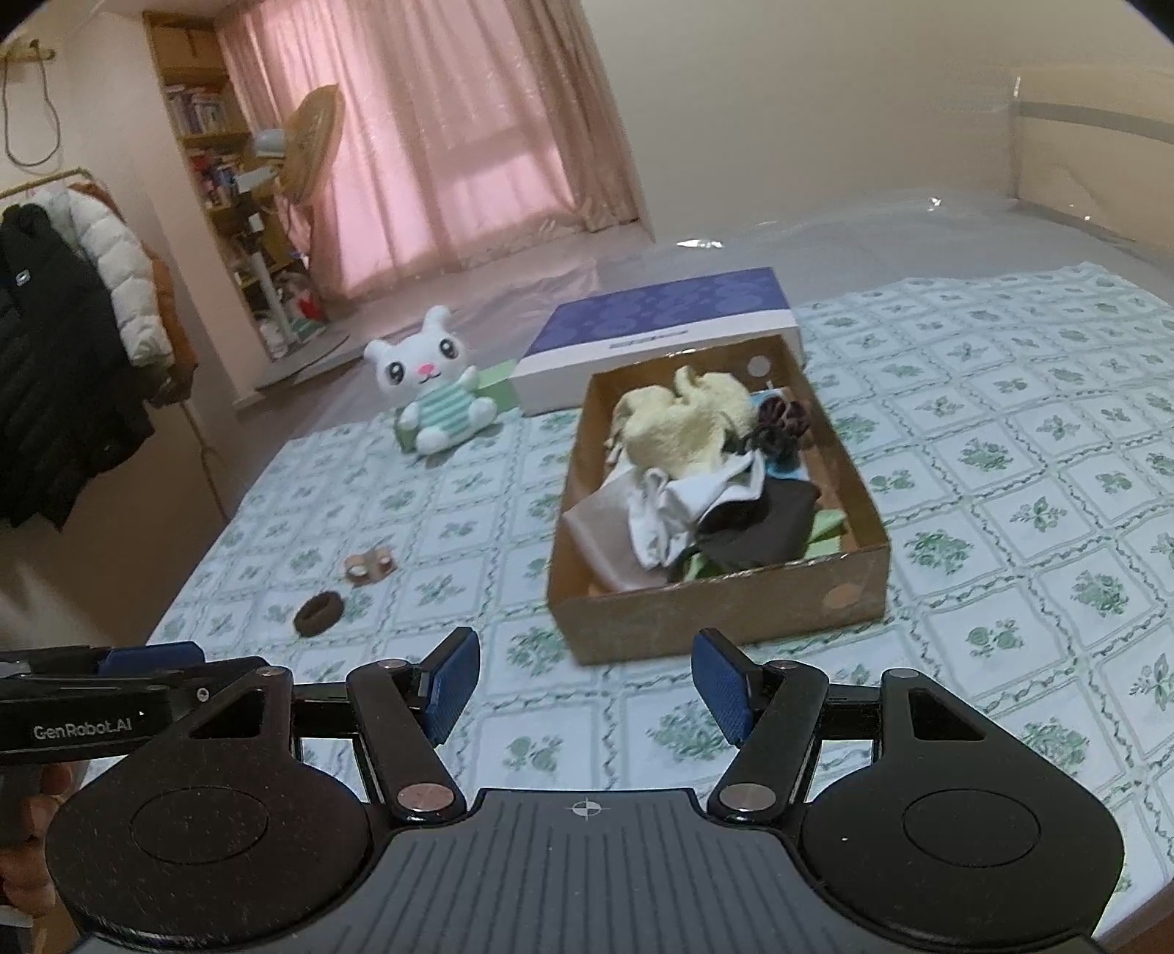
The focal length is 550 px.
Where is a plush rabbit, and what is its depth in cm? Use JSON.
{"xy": [425, 372], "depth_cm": 64.5}
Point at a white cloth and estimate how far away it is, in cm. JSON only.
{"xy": [666, 511], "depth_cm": 39.1}
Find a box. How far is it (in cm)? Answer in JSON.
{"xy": [601, 332], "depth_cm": 69.3}
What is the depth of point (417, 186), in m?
1.850
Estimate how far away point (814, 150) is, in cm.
113.7
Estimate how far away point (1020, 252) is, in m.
0.733
